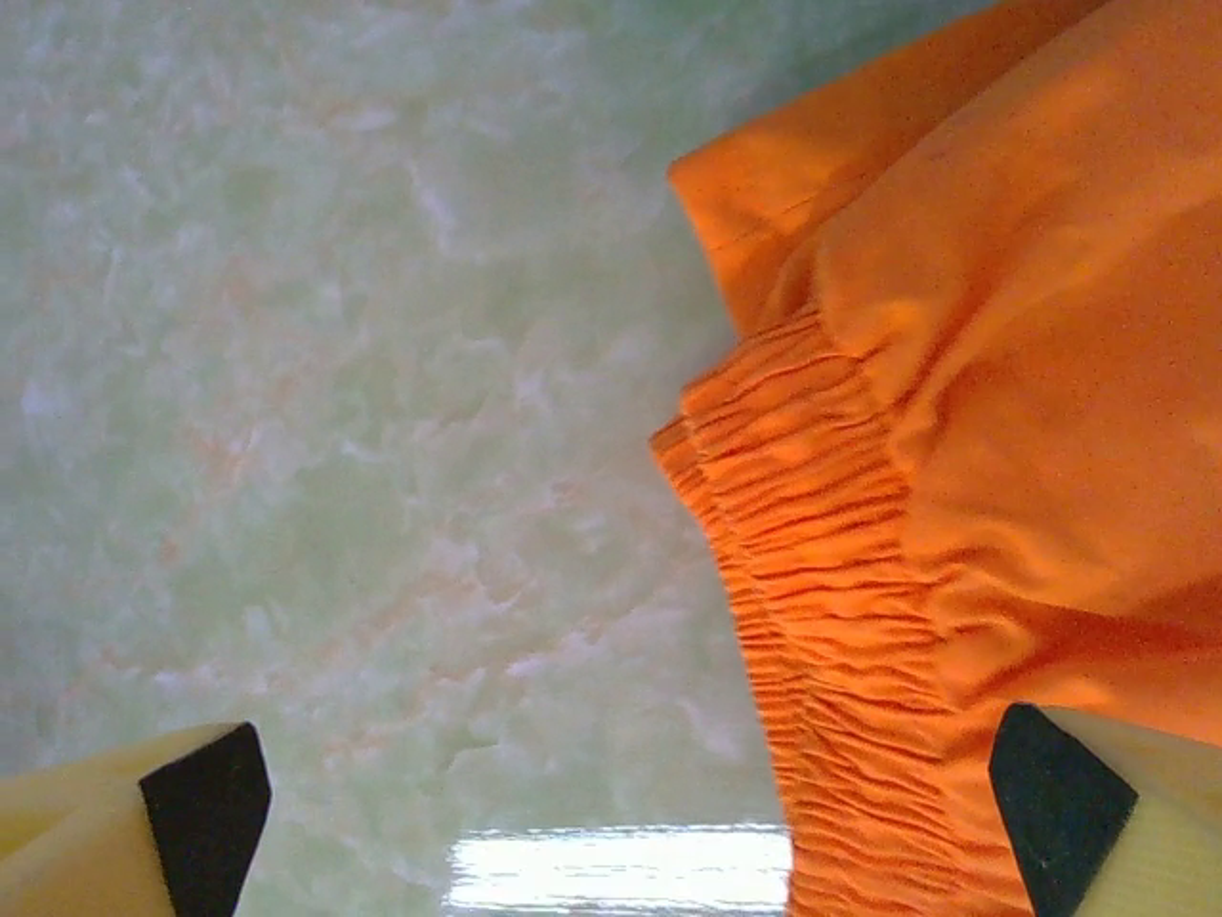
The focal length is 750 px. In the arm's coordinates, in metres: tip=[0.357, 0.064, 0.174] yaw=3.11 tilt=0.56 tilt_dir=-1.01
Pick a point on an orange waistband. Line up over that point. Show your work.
Orange waistband: at (841, 575)
Where the gripper would land: (762, 610)
Error right in the picture ≈ 0.021 m
Error up in the picture ≈ 0.010 m
Picture right, in the arm's axes = (cos(yaw), sin(yaw)) = (cos(3.11), sin(3.11)) = (-1.000, 0.032)
Picture up, in the arm's axes = (-sin(yaw), cos(yaw)) = (-0.032, -1.000)
Move = error right · picture right + error up · picture up = 0.021 · (-1.000, 0.032) + 0.010 · (-0.032, -1.000) = (-0.021, -0.009) m
Goal = tip + move = (0.357, 0.064) + (-0.021, -0.009) = (0.336, 0.055) m
Length of the move = √((-0.021)² + (-0.009)²) = 0.023 m
Lined up to begin with (within 0.02 m)? 0.023 ≥ 0.02, so no
